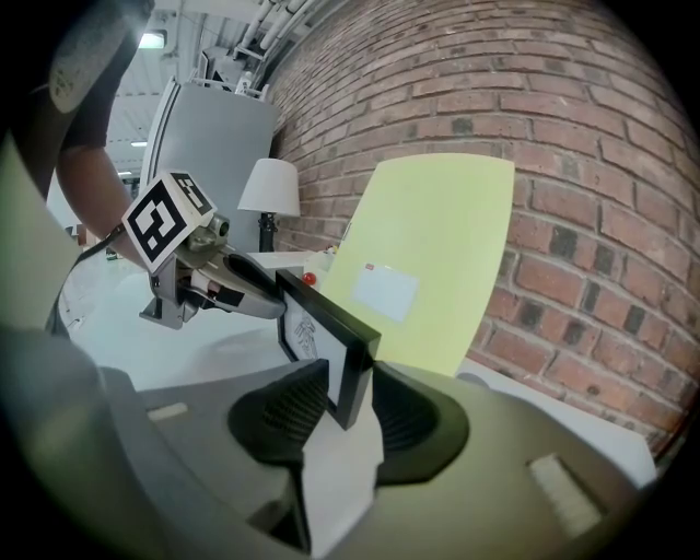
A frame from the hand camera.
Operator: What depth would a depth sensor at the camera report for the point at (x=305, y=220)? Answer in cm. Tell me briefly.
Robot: 55.3 cm or so.
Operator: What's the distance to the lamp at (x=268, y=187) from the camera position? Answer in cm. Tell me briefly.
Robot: 42.1 cm or so.
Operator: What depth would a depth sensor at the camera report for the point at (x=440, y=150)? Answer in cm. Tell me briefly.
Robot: Maybe 23.2 cm.
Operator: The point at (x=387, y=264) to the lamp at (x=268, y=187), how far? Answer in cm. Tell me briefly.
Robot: Just about 43.5 cm.
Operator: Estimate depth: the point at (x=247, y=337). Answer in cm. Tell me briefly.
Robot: I'd say 21.4 cm.
